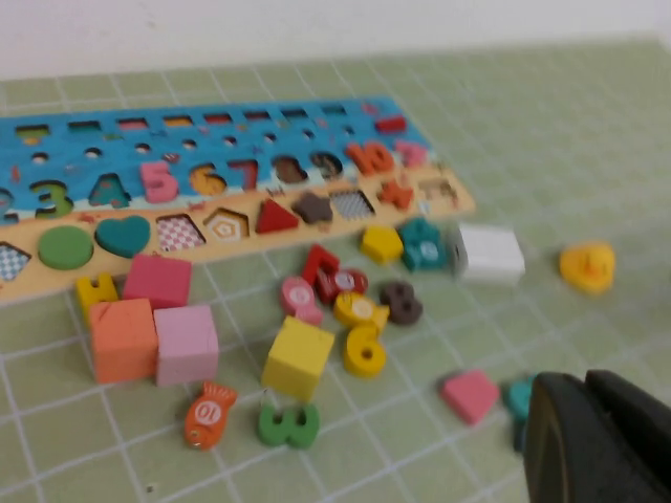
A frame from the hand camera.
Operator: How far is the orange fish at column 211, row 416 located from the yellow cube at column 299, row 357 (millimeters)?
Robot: 62 mm
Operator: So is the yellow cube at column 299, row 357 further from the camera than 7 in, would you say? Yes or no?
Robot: yes
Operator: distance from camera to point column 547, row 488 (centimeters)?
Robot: 10.3 cm
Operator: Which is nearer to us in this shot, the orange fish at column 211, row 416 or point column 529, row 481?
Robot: point column 529, row 481
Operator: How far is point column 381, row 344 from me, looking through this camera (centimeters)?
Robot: 45.8 cm
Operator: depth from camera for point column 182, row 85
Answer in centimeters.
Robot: 60.6 cm
